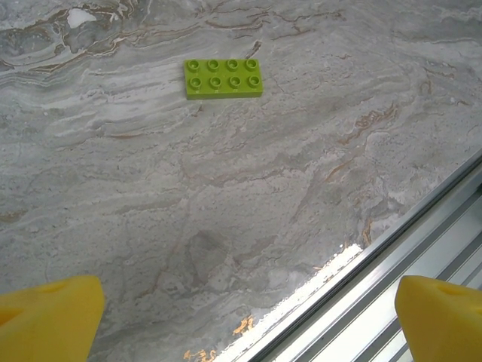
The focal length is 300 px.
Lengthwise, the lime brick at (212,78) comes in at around 6 cm.
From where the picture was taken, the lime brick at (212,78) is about 24 cm away.
